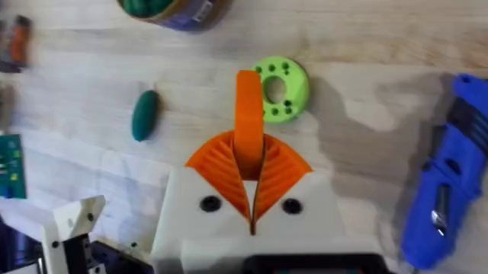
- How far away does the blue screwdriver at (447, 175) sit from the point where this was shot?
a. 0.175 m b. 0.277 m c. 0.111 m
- b
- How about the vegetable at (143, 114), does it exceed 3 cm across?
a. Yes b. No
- a
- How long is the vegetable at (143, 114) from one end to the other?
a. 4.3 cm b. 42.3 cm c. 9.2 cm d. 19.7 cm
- c
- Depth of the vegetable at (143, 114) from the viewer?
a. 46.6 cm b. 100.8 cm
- a
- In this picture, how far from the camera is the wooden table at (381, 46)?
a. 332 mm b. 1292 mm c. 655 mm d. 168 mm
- a
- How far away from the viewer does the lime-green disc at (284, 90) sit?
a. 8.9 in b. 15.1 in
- b
